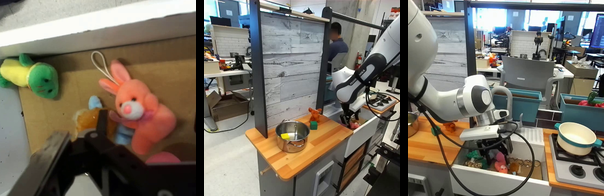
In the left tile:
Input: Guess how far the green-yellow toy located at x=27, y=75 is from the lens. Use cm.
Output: about 22.2 centimeters
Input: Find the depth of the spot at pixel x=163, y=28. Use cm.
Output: about 13.8 centimeters
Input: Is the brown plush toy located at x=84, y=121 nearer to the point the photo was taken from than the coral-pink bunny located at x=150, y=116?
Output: no
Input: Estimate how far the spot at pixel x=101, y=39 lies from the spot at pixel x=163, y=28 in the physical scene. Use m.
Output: about 0.052 meters
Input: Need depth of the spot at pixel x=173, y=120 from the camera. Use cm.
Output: about 17.5 centimeters
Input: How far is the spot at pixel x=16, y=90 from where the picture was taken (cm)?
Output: about 27.5 centimeters
